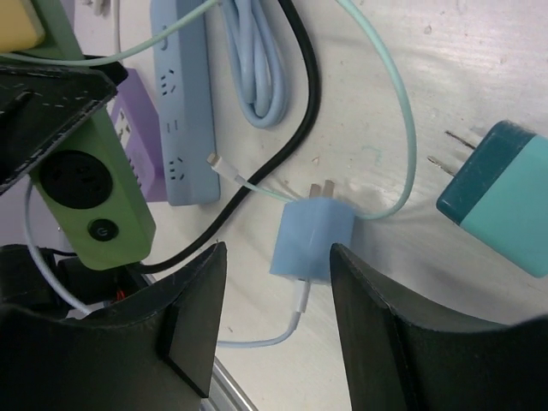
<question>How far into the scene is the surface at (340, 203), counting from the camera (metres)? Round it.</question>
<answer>0.18</answer>
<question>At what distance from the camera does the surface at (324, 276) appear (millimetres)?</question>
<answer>175</answer>
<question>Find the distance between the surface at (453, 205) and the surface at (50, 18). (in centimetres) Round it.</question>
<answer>19</answer>
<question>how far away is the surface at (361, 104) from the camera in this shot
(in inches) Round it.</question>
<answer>7</answer>
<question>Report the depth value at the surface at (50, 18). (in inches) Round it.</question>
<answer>6</answer>
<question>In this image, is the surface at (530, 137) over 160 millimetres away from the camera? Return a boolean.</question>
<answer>false</answer>
